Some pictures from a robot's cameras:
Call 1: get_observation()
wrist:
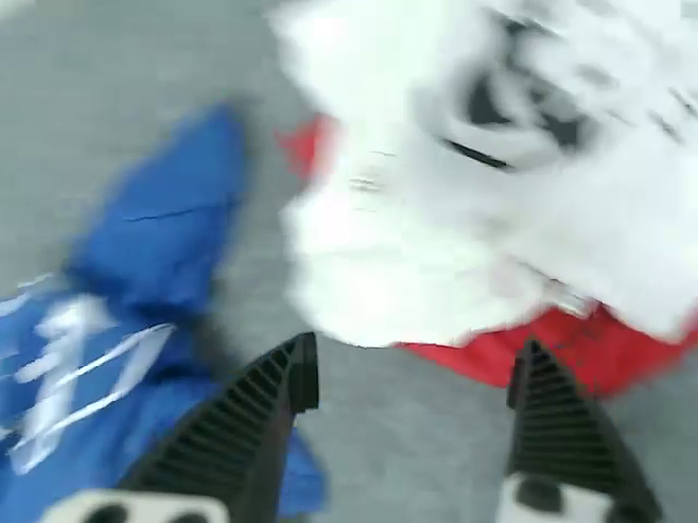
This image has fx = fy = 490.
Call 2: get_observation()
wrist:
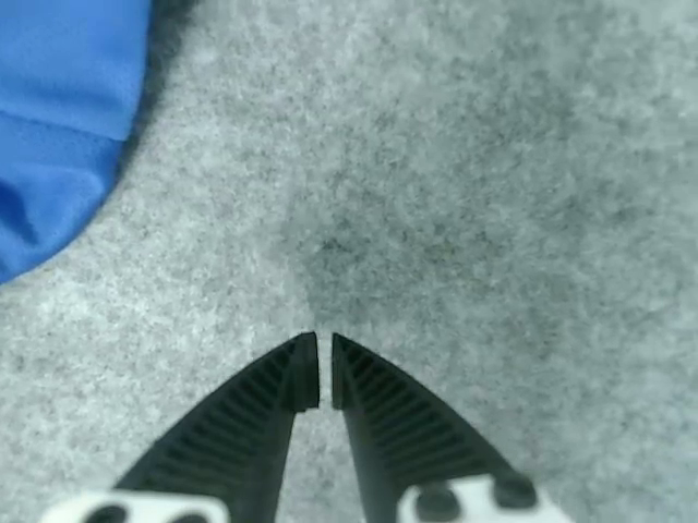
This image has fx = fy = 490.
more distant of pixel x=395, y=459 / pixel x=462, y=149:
pixel x=462, y=149
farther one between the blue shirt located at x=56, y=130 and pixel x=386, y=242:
pixel x=386, y=242
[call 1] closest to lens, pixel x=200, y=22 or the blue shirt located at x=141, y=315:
the blue shirt located at x=141, y=315
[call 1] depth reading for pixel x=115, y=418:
25 cm
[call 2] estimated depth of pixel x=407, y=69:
12 cm
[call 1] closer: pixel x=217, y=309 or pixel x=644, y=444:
pixel x=644, y=444
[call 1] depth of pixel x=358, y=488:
29 cm
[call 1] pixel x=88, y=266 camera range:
30 cm
